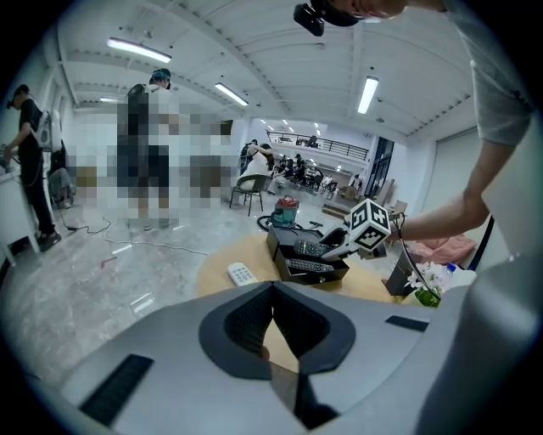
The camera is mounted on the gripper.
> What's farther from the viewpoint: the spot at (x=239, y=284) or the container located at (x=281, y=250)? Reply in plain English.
The more distant is the container located at (x=281, y=250).
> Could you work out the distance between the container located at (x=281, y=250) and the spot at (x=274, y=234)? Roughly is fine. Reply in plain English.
68 mm
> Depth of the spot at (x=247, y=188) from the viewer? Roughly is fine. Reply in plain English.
Depth: 1964 mm.
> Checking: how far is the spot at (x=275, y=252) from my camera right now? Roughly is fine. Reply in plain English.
Maybe 436 mm.
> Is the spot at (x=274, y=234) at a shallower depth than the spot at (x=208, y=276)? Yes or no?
no
